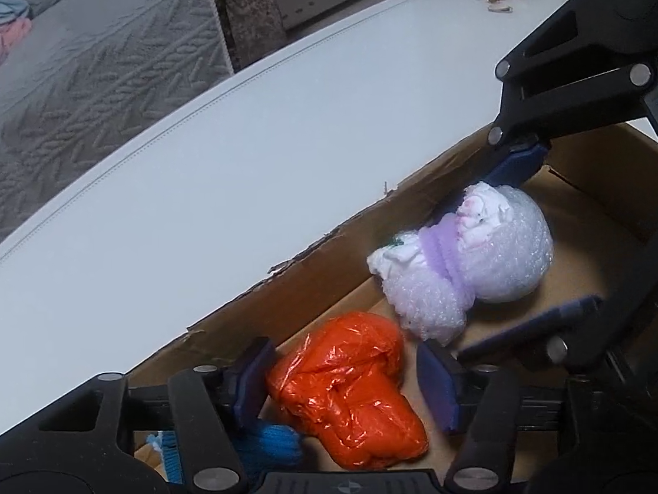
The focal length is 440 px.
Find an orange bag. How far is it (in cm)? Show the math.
Position in the image: (338, 382)
Endpoints: (285, 410), (399, 382)
Span in pixels = sqrt((399 - 285)^2 + (410 - 382)^2) = 117 px
Real span ≈ 3.9 cm
Distance from the camera = focal length * real span / span in pixels = 440 * 3.9 / 117 = 14.7 cm
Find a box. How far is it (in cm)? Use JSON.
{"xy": [603, 190], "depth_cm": 19.1}
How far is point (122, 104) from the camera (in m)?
0.833
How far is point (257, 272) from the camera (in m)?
0.209
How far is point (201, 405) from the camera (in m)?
0.089
